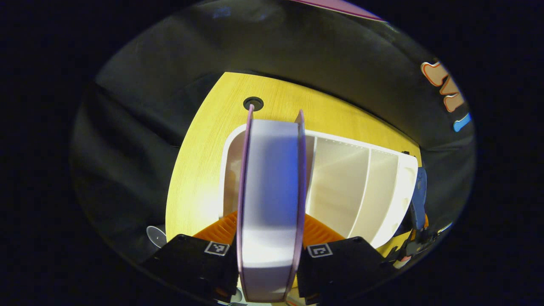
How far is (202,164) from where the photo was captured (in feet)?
0.948

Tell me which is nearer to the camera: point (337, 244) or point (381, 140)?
point (337, 244)

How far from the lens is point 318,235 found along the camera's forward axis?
3.31 inches

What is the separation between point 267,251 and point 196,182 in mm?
264

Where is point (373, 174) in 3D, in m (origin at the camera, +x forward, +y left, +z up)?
(0.202, -0.189, -0.041)

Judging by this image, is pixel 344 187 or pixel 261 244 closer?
pixel 261 244

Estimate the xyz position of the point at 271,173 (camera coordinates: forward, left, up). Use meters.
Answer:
(0.100, 0.001, -0.015)

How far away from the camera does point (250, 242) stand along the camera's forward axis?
0.080m

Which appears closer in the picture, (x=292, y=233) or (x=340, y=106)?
(x=292, y=233)

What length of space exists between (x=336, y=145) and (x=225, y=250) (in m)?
0.164

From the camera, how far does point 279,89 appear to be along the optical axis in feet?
1.213

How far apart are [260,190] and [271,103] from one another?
12.82 inches

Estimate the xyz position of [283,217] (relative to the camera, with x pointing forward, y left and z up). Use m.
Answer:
(0.090, -0.008, -0.051)

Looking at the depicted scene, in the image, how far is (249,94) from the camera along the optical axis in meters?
0.354

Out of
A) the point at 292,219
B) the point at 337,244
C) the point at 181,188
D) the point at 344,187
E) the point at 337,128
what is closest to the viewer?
the point at 337,244

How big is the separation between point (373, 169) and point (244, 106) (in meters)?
0.352

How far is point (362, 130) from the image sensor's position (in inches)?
15.27

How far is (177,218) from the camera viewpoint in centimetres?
24.0

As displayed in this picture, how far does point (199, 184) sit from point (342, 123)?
44.5cm

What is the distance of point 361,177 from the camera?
6.21 inches

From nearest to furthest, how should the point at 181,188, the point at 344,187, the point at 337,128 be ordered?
the point at 344,187
the point at 181,188
the point at 337,128

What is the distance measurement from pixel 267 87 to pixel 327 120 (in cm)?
21.5

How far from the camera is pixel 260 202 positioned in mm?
92
